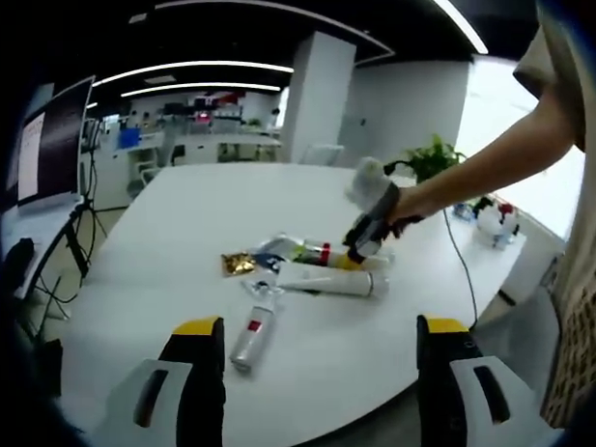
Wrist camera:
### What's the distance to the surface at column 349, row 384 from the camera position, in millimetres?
179 millimetres

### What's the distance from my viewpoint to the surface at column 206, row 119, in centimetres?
410.8 centimetres

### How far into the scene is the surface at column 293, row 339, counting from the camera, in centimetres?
23.7 centimetres

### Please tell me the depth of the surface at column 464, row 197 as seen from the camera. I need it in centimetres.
22.6 centimetres

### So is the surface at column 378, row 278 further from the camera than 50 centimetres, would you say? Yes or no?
No

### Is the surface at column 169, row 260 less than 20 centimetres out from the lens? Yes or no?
No

